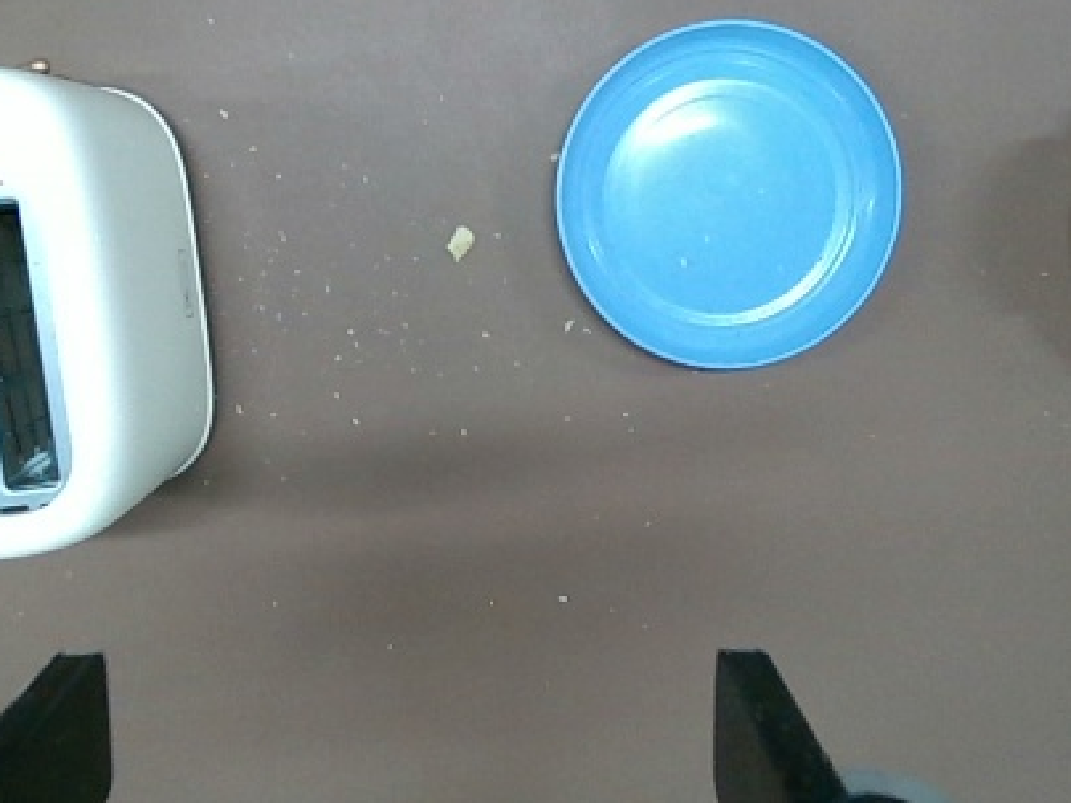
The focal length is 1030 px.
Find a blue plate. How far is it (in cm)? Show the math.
Position in the image: (727, 192)
Opposite edges: (729, 22), (729, 367)
Apparent size = 367 - 22 = 345 px
Actual size ≈ 19.9 cm
Distance = focal length · actual size / apparent size = 1030 · 19.9 / 345 = 59.4 cm
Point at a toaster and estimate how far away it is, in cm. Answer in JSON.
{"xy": [9, 367], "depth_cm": 46.3}
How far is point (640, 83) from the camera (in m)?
0.591
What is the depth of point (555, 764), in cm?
64.0
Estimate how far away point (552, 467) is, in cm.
62.4
